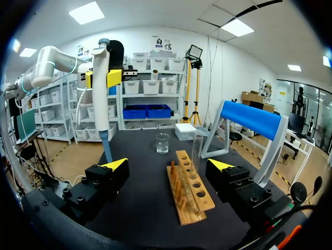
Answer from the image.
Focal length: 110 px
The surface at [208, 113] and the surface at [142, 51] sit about 2.19 metres from each other.
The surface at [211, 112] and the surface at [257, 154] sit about 1.59 metres from each other.
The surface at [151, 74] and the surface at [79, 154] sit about 1.93 metres from each other.
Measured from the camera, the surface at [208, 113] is 2.71 metres away.
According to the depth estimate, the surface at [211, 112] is 2.73 metres from the camera.
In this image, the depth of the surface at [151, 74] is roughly 1.60 metres.
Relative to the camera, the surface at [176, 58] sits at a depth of 2.18 metres.
